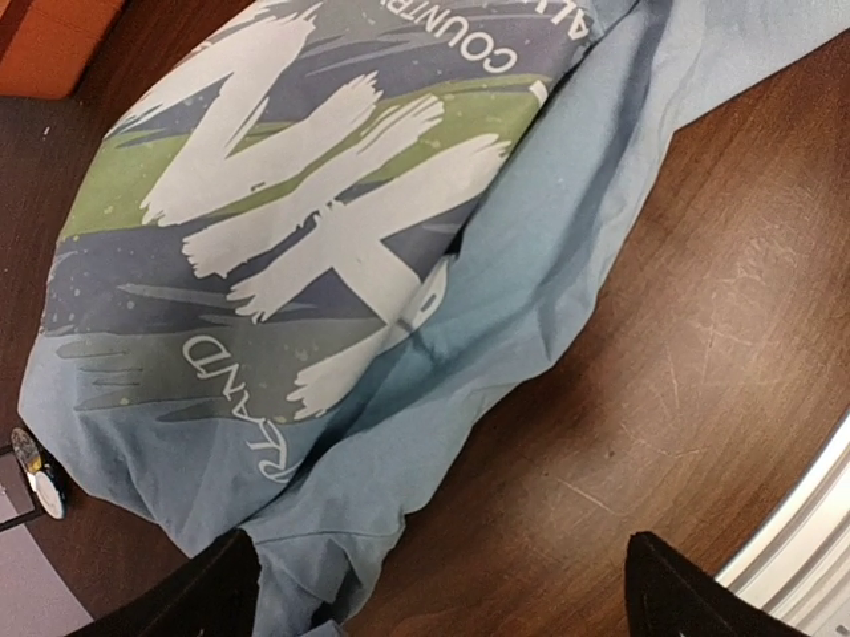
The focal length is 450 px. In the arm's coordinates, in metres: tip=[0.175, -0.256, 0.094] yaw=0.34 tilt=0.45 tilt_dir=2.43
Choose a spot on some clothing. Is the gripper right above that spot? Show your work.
Clothing: pixel (323, 487)
Where the gripper would land: (490, 452)
Gap right in the image ≈ -0.051 m
Gap up in the image ≈ -0.002 m
Image right, in the arm's axes = (cos(yaw), sin(yaw)) = (cos(0.34), sin(0.34)) = (0.943, 0.333)
Image up, in the arm's axes = (-sin(yaw), cos(yaw)) = (-0.333, 0.943)
Move = gap right × image right + gap up × image up = -0.051 × (0.943, 0.333) + (-0.002) × (-0.333, 0.943) = (-0.047, -0.019) m
Goal = tip + move = (0.175, -0.256) + (-0.047, -0.019) = (0.128, -0.275) m
Length of the move = √((-0.047)² + (-0.019)²) = 0.051 m
Lined up (within 0.02 m)? 0.051 ≥ 0.02, so no
